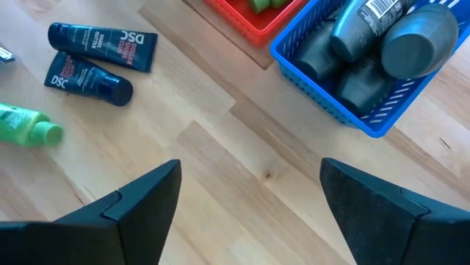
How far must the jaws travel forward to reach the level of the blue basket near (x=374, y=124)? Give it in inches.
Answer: 3.5 inches in the pointing direction.
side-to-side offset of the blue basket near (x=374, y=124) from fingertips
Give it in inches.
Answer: Something like 4.1 inches to the right.
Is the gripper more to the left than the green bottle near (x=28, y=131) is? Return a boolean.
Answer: false
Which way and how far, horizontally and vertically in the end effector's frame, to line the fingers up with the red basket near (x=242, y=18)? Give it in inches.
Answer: You'd move 0.2 inches to the left and 3.0 inches up.
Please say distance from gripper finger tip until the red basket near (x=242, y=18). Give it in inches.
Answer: Approximately 5.7 inches.
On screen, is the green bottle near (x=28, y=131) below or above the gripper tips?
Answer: In the image, the green bottle near (x=28, y=131) is above the gripper tips.
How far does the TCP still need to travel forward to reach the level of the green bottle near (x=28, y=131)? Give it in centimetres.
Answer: Approx. 12.5 centimetres.
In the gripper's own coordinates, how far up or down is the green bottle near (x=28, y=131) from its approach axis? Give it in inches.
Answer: It's 1.0 inches down in the gripper's frame.
